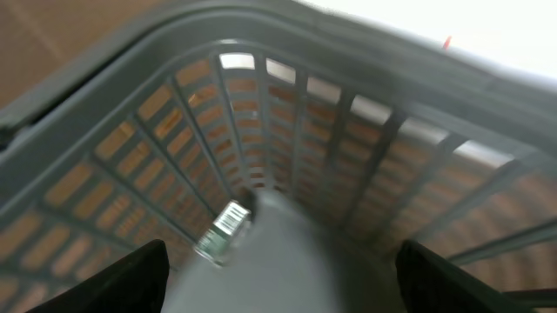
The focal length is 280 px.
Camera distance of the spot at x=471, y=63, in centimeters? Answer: 15.2 centimeters.
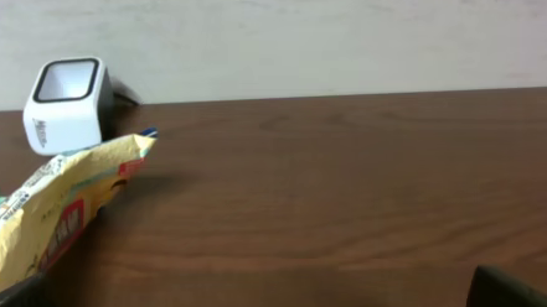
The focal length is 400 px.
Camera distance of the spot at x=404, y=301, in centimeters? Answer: 28.9 centimeters.
